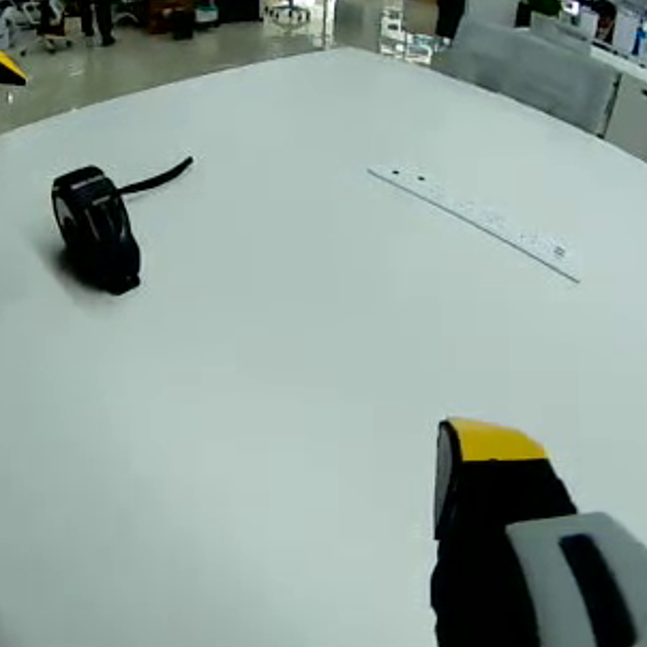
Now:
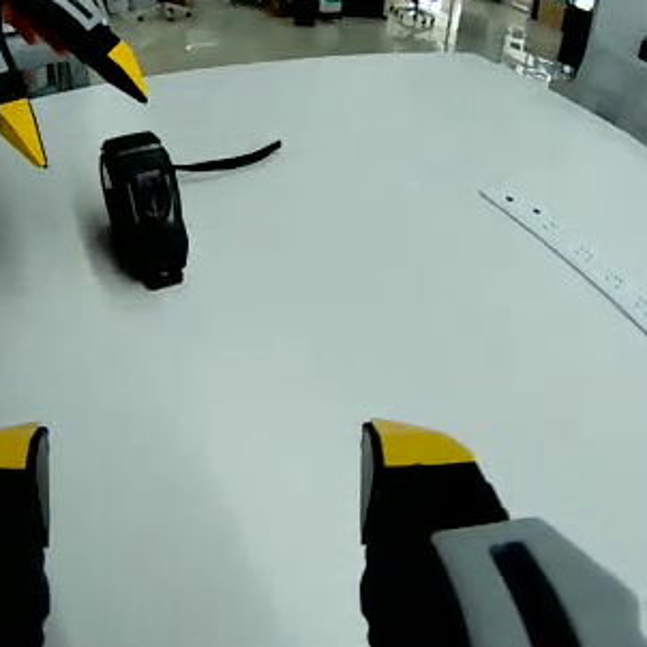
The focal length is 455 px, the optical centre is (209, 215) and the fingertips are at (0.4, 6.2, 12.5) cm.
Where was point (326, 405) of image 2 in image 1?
[291, 390]
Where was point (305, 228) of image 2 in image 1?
[230, 227]
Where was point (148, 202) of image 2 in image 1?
[106, 223]
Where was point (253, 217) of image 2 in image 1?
[185, 225]
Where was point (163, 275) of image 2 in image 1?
[127, 280]
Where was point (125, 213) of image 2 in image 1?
[84, 235]
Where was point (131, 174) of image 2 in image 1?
[87, 202]
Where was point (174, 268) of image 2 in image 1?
[133, 274]
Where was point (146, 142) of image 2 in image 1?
[92, 175]
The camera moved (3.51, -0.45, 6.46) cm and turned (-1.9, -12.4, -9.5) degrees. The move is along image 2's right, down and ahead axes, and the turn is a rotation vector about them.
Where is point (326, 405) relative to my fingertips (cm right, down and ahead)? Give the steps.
In image 1: (291, 390)
Lens distortion: too large to triangulate
Depth by eye ≈ 23.3 cm
Right of the camera ≈ 6.6 cm
Down from the camera ≈ 10.7 cm
Offset = (right, down, depth) - fingertips = (6.6, 10.7, 23.3) - (0.4, 6.2, 12.5) = (6.2, 4.5, 10.8) cm
Between the fingers? no
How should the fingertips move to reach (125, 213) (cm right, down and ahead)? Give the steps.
In image 1: (84, 235)
Lens distortion: small
Without the rotation = (84, 235) rotated by (1.9, 12.4, 9.5) degrees = (185, 207)
Parallax in x = 185 - 125 = 60 px
Pixels from centre = 185 - 209 = -24 px
Depth = (focal length * move right - pixels from centre * move ahead) / parallax = (455 * 3.51 - (-24) * 6.46) / 60 = (1597.05 - (-155.04)) / 60 = 1752.09 / 60 = 29.2 cm
Right of the camera = (x - centre x) * depth / focal length = (125 - 209) * 29.2 / 455 = -5.4 cm
Down from the camera = (y - centre y) * depth / focal length = (213 - 215) * 29.2 / 455 = -0.1 cm
Offset = (right, down, depth) - fingertips = (-5.4, -0.1, 29.2) - (0.4, 6.2, 12.5) = (-5.8, -6.3, 16.7) cm
Between the fingers? no
